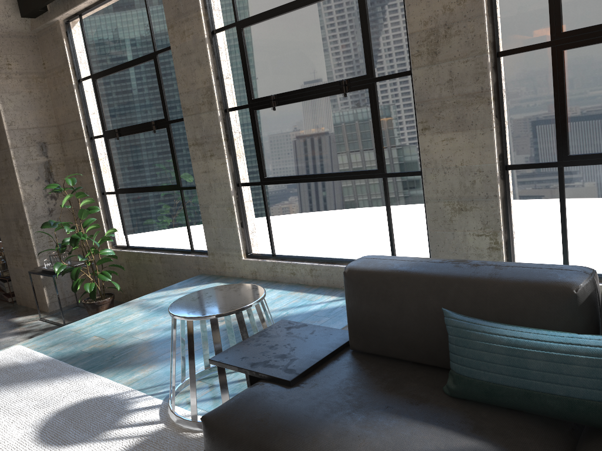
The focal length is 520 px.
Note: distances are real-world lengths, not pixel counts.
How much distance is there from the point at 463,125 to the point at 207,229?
2566 mm

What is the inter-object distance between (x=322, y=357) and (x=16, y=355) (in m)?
2.55

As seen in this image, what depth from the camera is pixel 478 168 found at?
300cm

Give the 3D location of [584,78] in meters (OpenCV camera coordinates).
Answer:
(1.43, -0.74, 2.63)

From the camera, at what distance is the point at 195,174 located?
4.66m

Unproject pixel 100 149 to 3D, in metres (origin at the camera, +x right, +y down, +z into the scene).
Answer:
(-2.21, -0.84, 5.73)

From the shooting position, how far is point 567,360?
125 cm

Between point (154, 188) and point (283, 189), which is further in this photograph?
point (154, 188)

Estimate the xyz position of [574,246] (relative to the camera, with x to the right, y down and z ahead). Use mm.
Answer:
(1486, 114, 2837)

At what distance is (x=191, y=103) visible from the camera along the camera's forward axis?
4.47 m

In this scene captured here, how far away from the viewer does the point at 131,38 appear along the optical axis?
492 centimetres

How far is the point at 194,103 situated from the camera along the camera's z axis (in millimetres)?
4454

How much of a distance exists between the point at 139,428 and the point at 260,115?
8.34 ft

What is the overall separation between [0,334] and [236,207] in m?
3.09

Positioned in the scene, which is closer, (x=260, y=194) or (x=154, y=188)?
(x=260, y=194)

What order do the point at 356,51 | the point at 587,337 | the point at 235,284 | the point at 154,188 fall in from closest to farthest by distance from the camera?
1. the point at 587,337
2. the point at 235,284
3. the point at 356,51
4. the point at 154,188

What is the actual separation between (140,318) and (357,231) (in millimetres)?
1719

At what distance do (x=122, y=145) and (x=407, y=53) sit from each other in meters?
3.37

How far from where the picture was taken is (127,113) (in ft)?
17.2

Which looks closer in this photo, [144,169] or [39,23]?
[144,169]

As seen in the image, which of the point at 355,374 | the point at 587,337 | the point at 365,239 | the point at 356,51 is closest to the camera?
the point at 587,337

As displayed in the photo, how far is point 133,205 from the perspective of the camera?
556cm

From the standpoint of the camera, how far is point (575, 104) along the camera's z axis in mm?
2678
